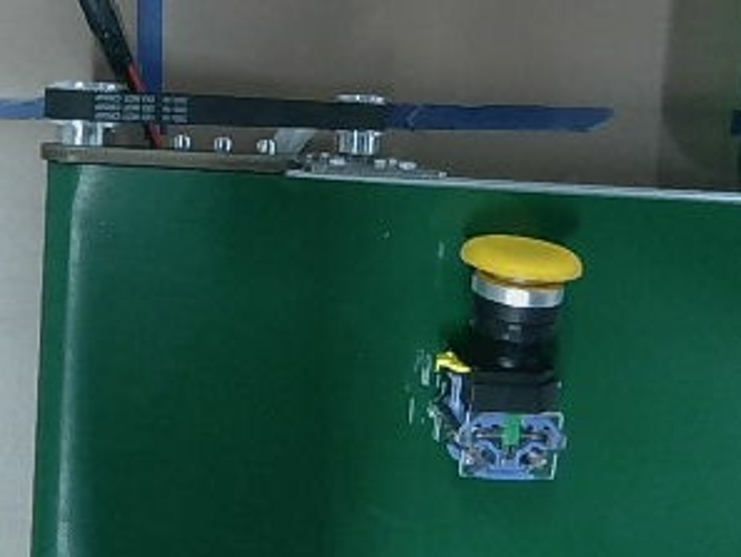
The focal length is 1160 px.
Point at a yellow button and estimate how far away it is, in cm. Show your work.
Location: (512, 258)
Edge pixels: (465, 259), (580, 259)
Span in pixels = 580 - 465 = 115 px
Actual span: about 3.9 cm
Depth = focal length * actual span / span in pixels = 1160 * 3.9 / 115 = 39.3 cm
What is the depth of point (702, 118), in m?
0.470
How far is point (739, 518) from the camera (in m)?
0.415
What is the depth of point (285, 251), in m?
0.389
